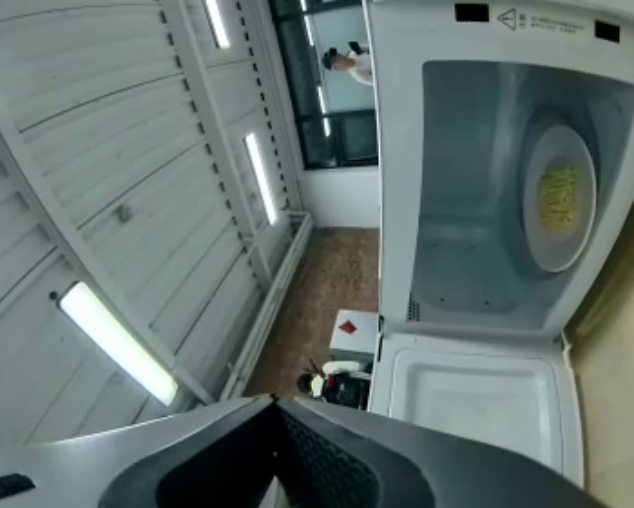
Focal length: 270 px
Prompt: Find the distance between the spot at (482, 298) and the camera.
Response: 14.7in

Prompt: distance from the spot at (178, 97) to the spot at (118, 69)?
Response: 26.8in

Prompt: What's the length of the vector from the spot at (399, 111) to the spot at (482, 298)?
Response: 12.1in

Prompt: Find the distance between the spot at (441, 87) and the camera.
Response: 15.1in

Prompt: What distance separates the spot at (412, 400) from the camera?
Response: 11.2in

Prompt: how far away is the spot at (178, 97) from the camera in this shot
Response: 86.3in

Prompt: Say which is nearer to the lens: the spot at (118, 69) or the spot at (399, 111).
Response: The spot at (399, 111)

